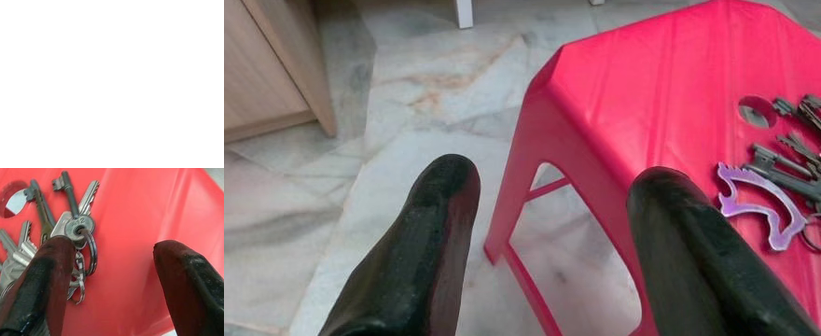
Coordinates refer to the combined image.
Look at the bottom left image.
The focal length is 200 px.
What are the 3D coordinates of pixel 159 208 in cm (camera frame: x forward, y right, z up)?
(11.9, 2.8, 2.6)

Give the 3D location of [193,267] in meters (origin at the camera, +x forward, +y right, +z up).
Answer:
(0.067, 0.027, -0.005)

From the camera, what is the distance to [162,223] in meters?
0.115

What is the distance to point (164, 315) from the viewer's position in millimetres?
99

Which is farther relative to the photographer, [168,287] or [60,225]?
[60,225]

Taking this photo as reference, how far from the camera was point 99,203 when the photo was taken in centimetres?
12.8

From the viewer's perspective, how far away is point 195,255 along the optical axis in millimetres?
73

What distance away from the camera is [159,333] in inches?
3.83

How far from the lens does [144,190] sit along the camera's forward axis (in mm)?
125

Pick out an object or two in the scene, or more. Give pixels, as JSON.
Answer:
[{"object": "key rings", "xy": [93, 255]}]

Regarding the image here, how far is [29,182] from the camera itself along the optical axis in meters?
0.145

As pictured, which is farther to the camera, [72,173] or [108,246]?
[72,173]

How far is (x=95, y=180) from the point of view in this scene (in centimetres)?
13.1

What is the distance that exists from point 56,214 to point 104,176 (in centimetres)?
4.0

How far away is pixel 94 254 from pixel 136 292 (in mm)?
29

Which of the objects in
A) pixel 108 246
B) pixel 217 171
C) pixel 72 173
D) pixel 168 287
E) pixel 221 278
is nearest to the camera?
pixel 221 278

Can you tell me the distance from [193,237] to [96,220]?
0.057 meters

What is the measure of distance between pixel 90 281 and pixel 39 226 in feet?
0.179
